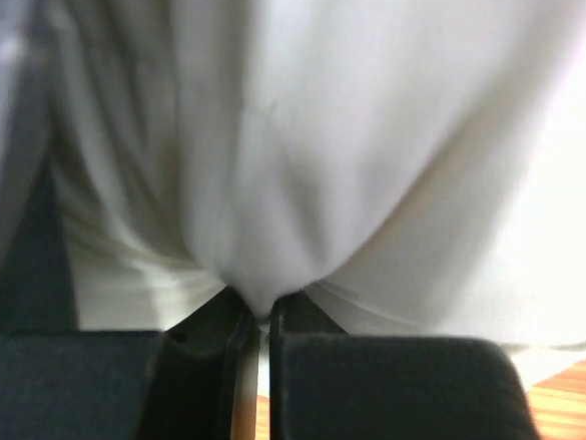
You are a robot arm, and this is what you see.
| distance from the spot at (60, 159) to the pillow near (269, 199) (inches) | 2.7 |
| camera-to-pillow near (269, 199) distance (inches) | 4.5 |
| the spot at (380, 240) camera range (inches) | 4.9 |
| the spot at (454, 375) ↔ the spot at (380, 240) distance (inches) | 3.6 |
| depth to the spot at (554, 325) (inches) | 5.5 |
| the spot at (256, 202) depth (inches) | 4.6 |
